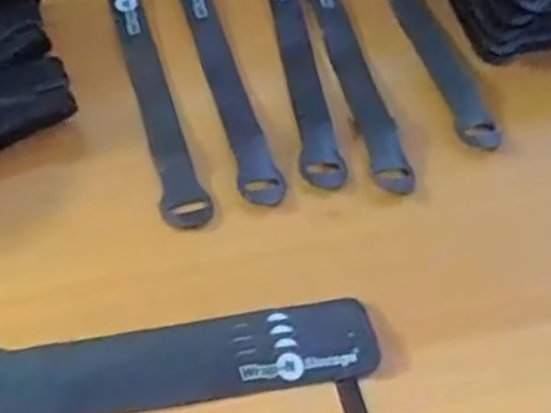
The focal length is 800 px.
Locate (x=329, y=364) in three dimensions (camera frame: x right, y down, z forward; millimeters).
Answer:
(25, 76, 390)

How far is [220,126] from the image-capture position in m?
0.460

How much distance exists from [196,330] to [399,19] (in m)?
0.246

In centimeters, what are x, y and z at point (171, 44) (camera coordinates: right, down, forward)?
(-6.4, -9.9, 49.2)

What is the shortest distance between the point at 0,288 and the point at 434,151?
0.248 metres

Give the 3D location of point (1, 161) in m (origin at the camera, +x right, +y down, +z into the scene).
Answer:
(-0.156, -0.026, 0.447)

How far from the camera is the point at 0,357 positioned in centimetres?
37.8

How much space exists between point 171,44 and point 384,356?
0.228 meters

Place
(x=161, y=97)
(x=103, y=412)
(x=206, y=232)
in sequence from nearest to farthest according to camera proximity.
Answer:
(x=103, y=412), (x=206, y=232), (x=161, y=97)

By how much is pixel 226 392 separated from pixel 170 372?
0.029 m

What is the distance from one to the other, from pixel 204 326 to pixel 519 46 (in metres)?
0.254

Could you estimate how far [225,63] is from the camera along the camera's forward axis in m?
0.487

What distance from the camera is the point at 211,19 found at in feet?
1.654

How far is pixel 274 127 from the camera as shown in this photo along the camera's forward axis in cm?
46.1

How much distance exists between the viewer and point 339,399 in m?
0.383

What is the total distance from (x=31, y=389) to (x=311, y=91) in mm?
232

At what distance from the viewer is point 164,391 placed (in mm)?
379

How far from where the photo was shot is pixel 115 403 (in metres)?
0.374

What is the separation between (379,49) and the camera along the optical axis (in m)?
0.498

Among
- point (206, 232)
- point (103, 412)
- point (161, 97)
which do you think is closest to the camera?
point (103, 412)

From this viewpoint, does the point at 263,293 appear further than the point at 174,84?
No

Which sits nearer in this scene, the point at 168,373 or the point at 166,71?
the point at 168,373

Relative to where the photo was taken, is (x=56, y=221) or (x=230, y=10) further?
(x=230, y=10)
